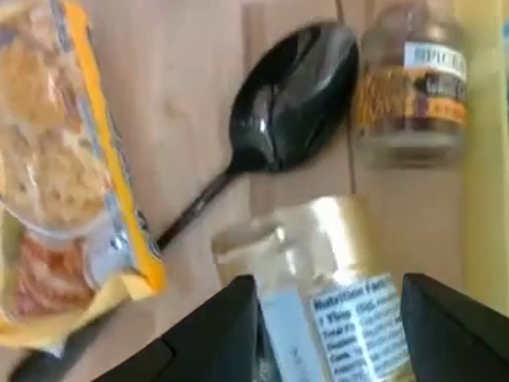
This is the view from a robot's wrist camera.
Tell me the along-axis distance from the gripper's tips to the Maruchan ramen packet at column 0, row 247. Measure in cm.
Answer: About 6.1 cm.
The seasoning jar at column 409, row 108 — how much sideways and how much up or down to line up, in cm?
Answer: It needs 3.0 cm right and 3.4 cm up.
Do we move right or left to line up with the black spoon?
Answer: I'd say left.
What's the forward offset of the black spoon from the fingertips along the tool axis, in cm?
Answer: Roughly 9.6 cm ahead of the tips.
